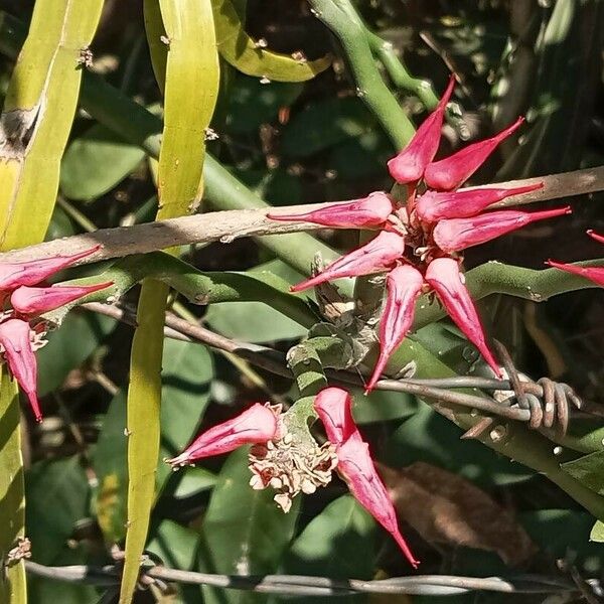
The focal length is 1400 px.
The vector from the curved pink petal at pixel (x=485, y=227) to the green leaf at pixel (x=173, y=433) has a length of 5in.
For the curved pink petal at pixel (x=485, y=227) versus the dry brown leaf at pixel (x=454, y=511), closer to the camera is the curved pink petal.
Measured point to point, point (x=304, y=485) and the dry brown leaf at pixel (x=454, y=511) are 4in apart.
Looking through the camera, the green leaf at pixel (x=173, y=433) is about 11in away.
